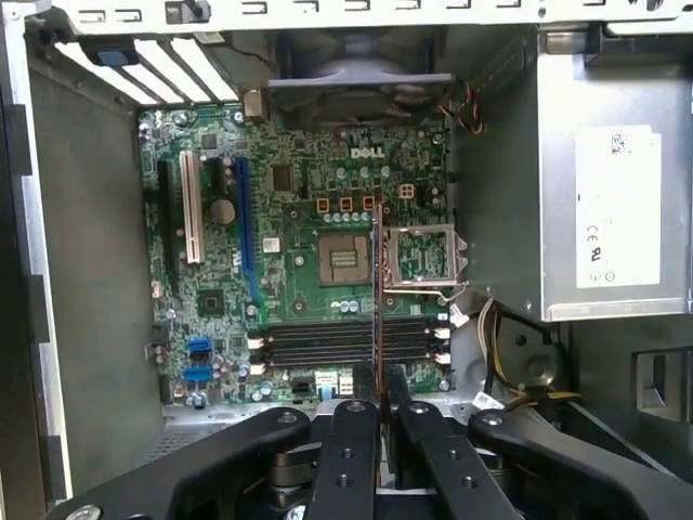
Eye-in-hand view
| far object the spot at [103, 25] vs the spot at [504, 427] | The spot at [103, 25]. |
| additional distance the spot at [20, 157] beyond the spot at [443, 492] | 0.112 m. |
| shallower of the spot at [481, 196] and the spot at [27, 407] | The spot at [27, 407]. |
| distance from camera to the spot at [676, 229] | 0.212 m. |
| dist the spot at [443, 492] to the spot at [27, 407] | 0.201 m. |
